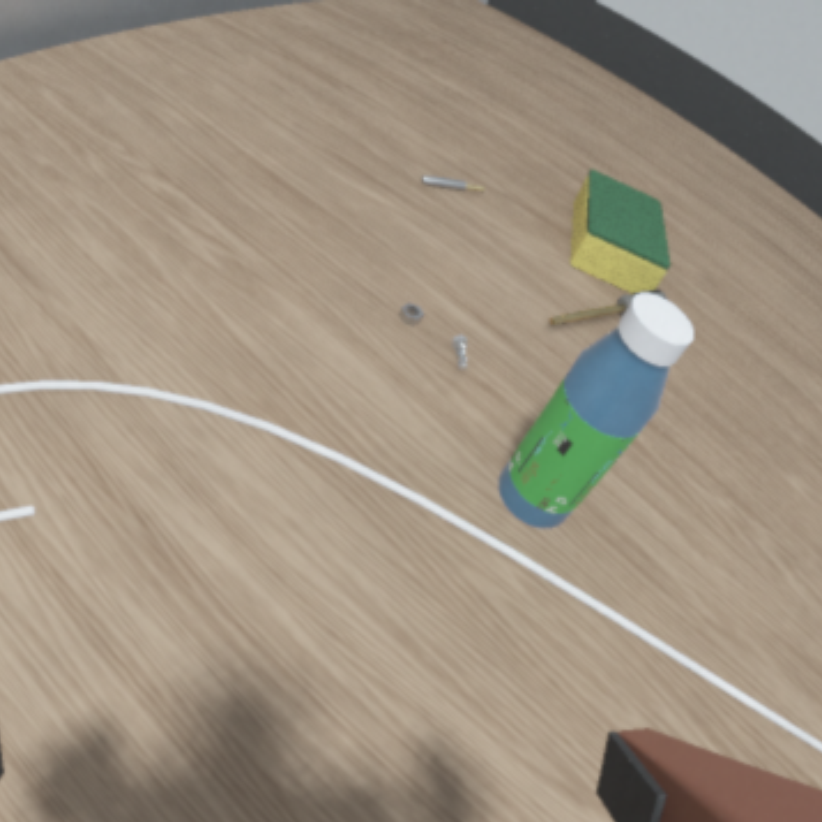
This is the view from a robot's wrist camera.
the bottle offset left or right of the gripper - 12 cm right
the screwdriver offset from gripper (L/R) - 20 cm right
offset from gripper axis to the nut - 6 cm right; 10 cm up
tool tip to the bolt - 34 cm
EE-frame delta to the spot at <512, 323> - 13 cm right; 9 cm up; 36 cm forward
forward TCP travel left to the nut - 34 cm
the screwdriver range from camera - 48 cm
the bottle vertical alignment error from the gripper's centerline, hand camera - 4 cm up
